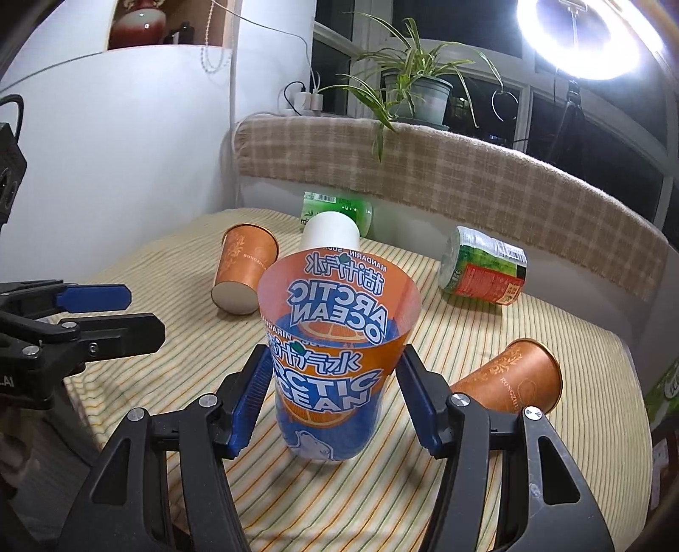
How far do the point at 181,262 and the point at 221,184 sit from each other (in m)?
0.29

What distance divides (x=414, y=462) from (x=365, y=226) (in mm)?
339

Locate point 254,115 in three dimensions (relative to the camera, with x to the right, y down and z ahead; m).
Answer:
(-0.185, -0.385, 0.495)

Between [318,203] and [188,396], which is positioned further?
[318,203]

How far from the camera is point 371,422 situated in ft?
0.36

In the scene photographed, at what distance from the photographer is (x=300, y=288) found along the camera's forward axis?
11.2 centimetres

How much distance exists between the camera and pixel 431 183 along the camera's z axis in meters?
0.36

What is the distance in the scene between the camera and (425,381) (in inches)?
3.42

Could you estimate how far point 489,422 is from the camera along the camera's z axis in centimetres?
6.0

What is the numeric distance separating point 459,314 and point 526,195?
212 mm

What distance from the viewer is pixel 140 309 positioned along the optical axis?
0.793 feet

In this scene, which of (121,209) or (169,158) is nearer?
(121,209)

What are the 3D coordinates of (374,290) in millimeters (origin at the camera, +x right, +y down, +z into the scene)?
(17, 3, 112)

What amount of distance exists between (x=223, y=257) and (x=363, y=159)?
0.919 feet

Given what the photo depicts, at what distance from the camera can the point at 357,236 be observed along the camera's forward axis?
30.3 cm

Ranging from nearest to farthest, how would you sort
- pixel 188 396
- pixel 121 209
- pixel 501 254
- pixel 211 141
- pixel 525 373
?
pixel 525 373, pixel 188 396, pixel 501 254, pixel 121 209, pixel 211 141

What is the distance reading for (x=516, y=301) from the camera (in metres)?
0.30
